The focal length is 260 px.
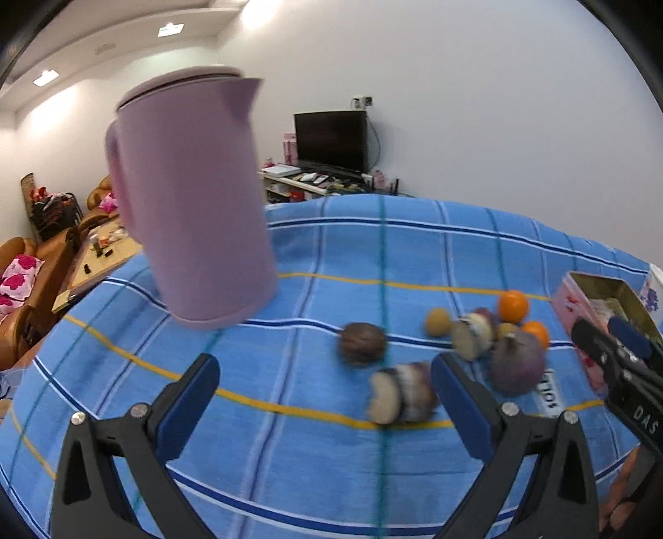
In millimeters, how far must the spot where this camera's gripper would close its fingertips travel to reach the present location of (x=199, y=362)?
64

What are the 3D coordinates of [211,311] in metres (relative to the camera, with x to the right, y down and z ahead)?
(-0.105, 0.027, 0.220)

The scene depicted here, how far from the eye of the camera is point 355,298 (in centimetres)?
25.1

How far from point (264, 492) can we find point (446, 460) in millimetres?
116

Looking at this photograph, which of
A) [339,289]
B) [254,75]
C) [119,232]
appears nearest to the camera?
[339,289]

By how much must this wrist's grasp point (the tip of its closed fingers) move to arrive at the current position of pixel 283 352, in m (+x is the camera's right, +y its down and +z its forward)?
(-0.034, 0.022, 0.073)

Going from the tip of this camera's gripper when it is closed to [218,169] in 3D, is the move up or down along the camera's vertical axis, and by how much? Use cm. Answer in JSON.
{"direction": "up", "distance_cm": 12.1}

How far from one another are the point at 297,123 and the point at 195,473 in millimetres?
2261

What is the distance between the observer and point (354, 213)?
1.007 feet

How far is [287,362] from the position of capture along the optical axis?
0.195 m

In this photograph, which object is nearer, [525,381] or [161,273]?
[525,381]

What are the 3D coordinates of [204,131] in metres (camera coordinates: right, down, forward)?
(-0.085, -0.108, 0.143)

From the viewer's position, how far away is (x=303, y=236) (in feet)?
1.039

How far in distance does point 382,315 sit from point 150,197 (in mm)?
226

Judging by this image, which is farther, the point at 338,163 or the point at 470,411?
the point at 338,163

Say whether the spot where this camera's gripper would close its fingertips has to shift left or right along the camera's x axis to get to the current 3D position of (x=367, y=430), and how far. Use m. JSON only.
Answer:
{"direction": "right", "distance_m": 0.029}

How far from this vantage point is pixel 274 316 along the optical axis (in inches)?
9.46

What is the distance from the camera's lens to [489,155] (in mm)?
992

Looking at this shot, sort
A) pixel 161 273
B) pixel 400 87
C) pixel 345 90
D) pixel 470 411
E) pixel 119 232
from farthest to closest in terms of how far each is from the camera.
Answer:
pixel 345 90
pixel 119 232
pixel 400 87
pixel 161 273
pixel 470 411

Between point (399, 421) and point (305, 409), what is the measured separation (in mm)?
65

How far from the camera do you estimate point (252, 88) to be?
14.7 centimetres

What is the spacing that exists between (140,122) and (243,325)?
20.1cm

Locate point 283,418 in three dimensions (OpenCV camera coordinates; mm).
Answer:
(-28, 92, 155)

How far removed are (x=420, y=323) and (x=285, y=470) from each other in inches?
6.69

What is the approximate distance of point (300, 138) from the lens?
6.224 ft

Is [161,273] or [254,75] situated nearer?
[161,273]

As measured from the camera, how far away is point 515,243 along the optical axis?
26.4cm
